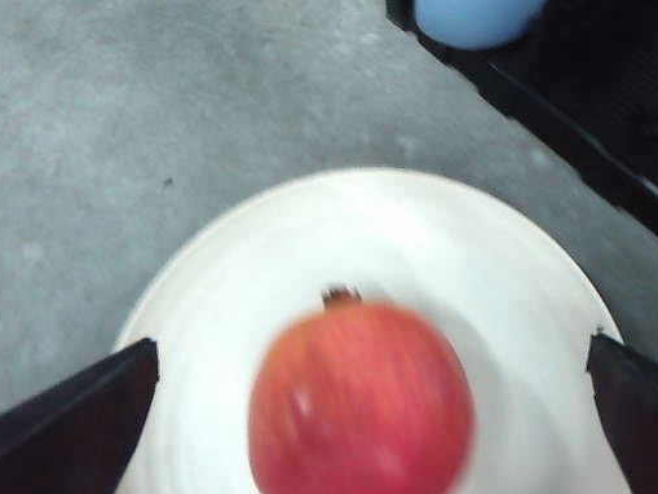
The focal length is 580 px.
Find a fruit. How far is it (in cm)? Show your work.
Position in the image: (361, 408)
Edges: (250, 408), (472, 408)
Size in the image = 472 - 250 = 222 px
True size ≈ 7.2 cm
Depth = focal length * true size / size in the image = 580 * 7.2 / 222 = 18.8 cm
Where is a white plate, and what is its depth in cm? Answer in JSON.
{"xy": [422, 242], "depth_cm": 26.4}
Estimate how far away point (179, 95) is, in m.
0.322
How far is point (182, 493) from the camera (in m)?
0.228
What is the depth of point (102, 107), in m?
0.322
